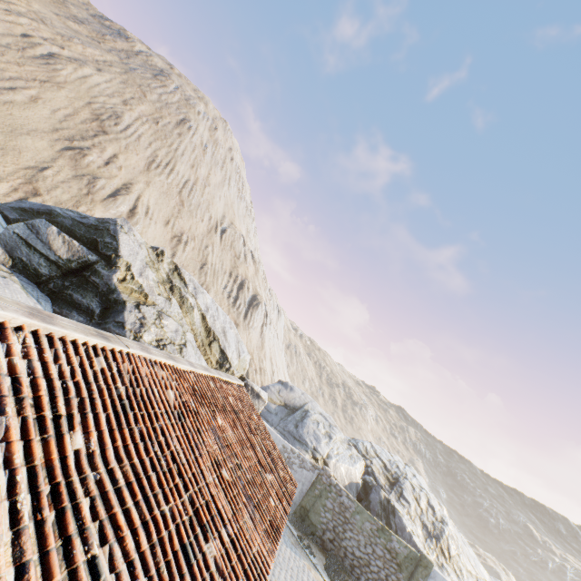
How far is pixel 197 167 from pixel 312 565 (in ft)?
185

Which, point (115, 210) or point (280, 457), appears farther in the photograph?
point (115, 210)

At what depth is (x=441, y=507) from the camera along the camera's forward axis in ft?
85.1

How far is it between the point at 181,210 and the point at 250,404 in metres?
40.1

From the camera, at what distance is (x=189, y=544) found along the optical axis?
3.68 m

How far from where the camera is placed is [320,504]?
54.2ft

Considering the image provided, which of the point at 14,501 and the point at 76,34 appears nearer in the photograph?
the point at 14,501

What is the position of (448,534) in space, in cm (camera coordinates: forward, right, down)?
(2264, 1235, 1900)

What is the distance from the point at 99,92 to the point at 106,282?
136 feet

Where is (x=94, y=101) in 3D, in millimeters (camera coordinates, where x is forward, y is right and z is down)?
(38562, -25969, -25126)

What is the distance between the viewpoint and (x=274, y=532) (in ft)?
20.4

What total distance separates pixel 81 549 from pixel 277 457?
8.71 meters

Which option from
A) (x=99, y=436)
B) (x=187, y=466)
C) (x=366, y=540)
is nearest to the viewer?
(x=99, y=436)

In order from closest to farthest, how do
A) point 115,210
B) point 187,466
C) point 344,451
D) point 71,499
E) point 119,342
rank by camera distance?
point 71,499
point 187,466
point 119,342
point 344,451
point 115,210

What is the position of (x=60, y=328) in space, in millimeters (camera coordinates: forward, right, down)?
(3670, -2907, 476)

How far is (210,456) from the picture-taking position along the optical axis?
5504 mm

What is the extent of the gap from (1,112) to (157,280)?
2707 cm

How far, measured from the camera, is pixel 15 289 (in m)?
11.3

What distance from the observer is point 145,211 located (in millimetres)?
36344

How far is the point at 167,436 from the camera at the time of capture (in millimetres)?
4531

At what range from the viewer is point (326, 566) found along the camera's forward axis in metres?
14.0

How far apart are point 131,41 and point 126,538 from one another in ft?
272

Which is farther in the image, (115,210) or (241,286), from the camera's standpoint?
(241,286)
